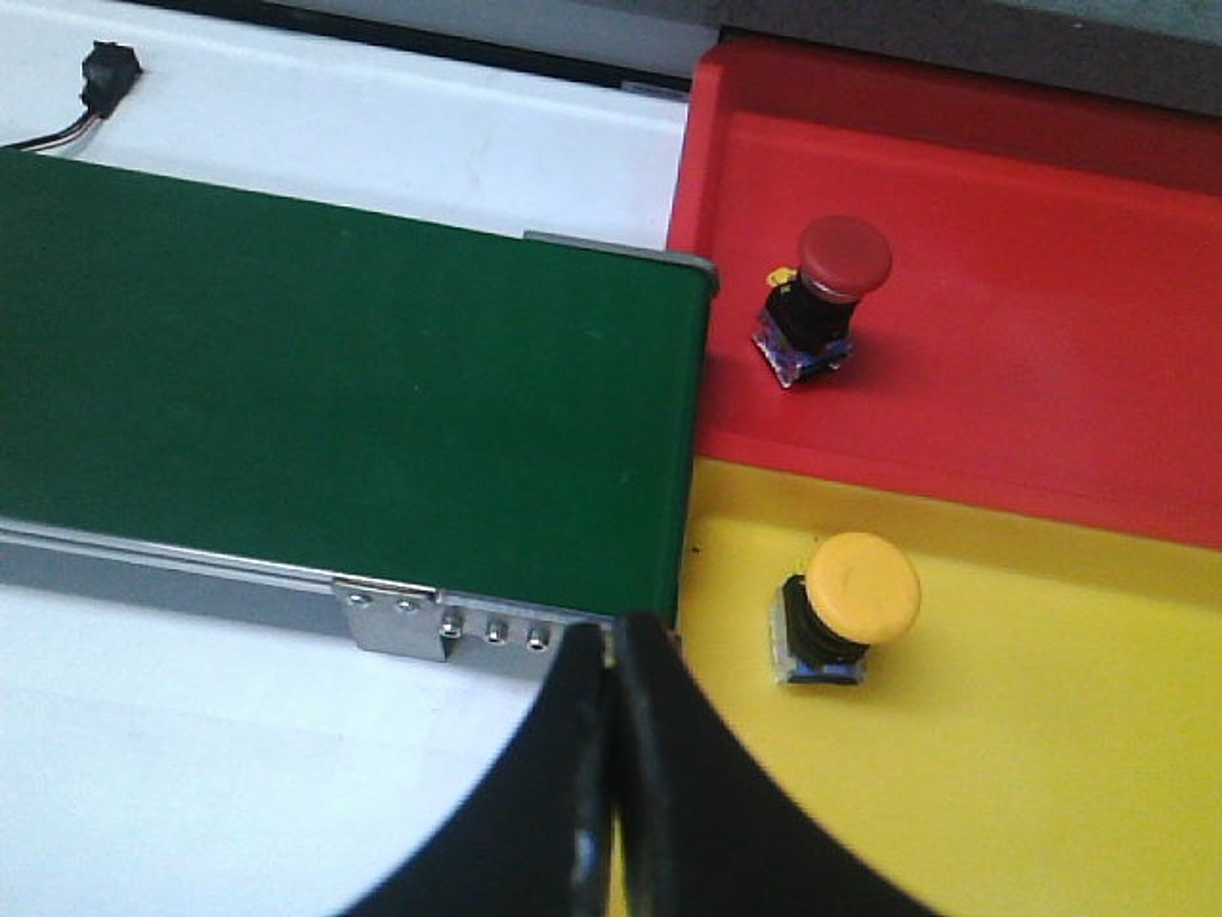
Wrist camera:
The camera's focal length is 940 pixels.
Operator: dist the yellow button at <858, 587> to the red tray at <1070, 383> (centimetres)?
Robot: 20.5
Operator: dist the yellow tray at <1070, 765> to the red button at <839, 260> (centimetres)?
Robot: 21.0
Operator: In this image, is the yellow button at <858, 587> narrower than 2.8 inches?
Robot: Yes.
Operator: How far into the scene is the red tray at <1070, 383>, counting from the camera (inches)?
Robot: 17.5
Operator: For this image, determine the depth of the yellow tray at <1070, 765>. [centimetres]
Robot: 35.7
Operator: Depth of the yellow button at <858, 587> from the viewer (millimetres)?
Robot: 310
